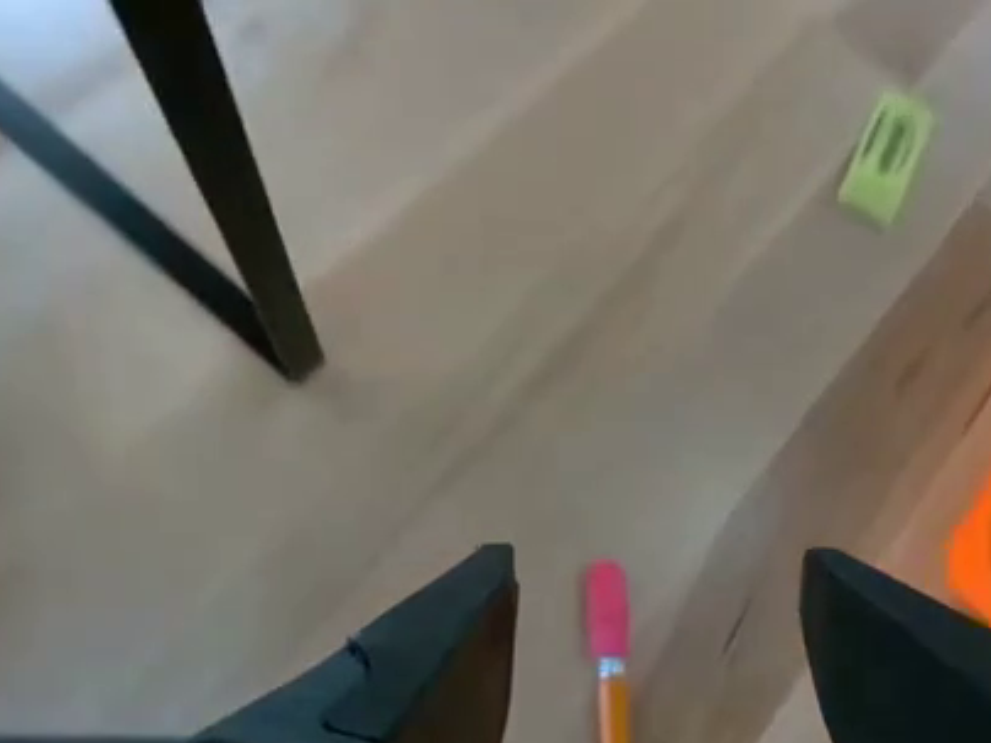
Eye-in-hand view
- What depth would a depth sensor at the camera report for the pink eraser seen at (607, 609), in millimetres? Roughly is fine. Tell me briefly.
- About 212 millimetres.
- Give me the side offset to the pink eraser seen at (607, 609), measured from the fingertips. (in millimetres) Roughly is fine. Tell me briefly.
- Should be 9 millimetres to the left.
